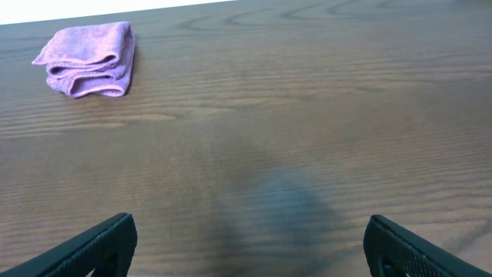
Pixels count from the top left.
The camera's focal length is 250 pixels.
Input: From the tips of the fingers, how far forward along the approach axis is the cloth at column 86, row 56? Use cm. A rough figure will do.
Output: 28 centimeters
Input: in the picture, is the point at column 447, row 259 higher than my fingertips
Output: no
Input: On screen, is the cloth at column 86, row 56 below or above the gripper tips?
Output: above
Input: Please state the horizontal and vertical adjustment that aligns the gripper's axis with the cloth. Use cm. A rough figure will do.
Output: left by 22 centimeters and up by 2 centimeters
